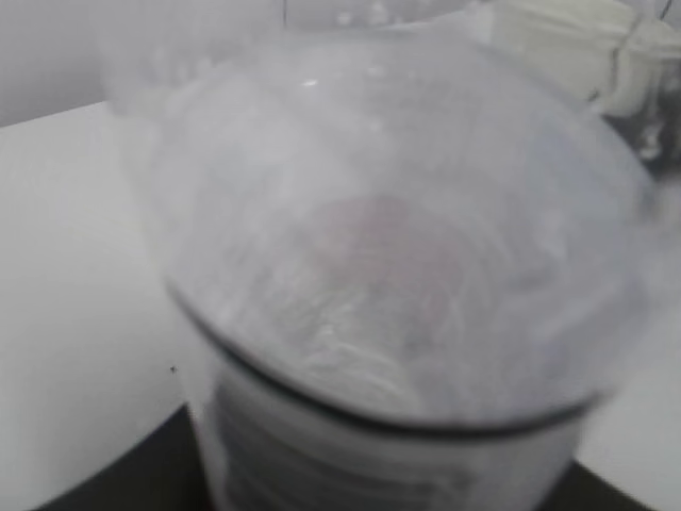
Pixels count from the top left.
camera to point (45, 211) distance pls About 224 millimetres from the camera.
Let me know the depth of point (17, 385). Estimated at 159 millimetres.
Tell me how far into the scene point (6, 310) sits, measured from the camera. Depth: 179 millimetres.
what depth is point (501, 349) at 230 millimetres.
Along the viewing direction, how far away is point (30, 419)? I'd say 152 millimetres.
